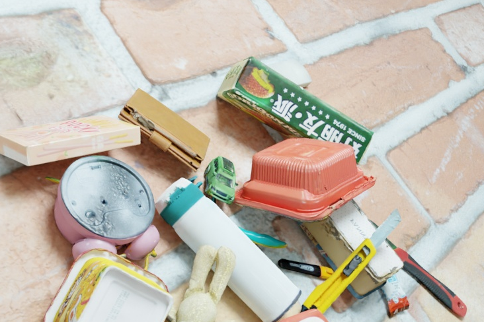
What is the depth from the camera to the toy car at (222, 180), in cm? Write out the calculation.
Edges: (220, 156), (220, 202)
Physical size parallel to the image plane: about 6.6 cm
Size in the image = 202 - 156 = 46 px
Focal length: about 610 px
Distance = focal length * physical size / size in the image = 610 * 6.6 / 46 = 87.5 cm
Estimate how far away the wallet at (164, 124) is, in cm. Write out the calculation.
Edges: (126, 102), (204, 157)
Physical size parallel to the image plane: about 13.6 cm
Size in the image = sqrt((204 - 126)^2 + (157 - 102)^2) = 95 px
Distance = focal length * physical size / size in the image = 610 * 13.6 / 95 = 87.3 cm
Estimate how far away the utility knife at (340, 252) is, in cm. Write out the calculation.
Edges: (396, 210), (303, 309)
Physical size parallel to the image plane: about 19.5 cm
Size in the image = sqrt((396 - 303)^2 + (309 - 210)^2) = 136 px
Distance = focal length * physical size / size in the image = 610 * 19.5 / 136 = 87.5 cm
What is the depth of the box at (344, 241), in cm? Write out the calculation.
Edges: (329, 215), (382, 285)
Physical size parallel to the image plane: about 13.6 cm
Size in the image = sqrt((382 - 329)^2 + (285 - 215)^2) = 88 px
Distance = focal length * physical size / size in the image = 610 * 13.6 / 88 = 94.3 cm
